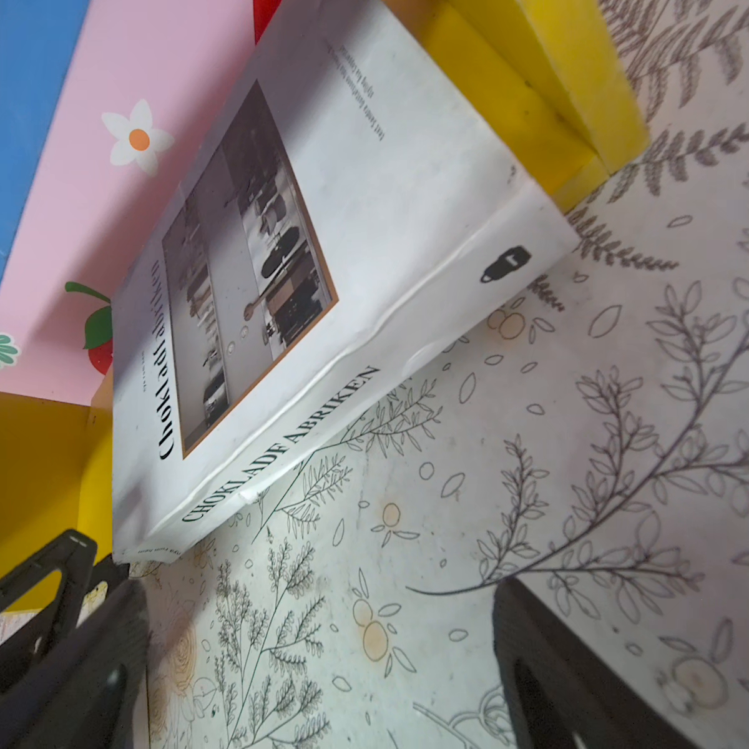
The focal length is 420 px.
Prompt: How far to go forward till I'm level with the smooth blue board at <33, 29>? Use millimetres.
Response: 36 mm

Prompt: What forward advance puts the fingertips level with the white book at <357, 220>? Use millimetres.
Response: 84 mm

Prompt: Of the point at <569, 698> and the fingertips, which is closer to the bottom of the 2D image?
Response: The point at <569, 698>

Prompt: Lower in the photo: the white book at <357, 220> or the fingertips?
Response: The fingertips

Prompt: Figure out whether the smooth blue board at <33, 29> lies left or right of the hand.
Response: Left

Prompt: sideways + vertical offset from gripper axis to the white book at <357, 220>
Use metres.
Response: Right: 0.014 m, up: 0.065 m

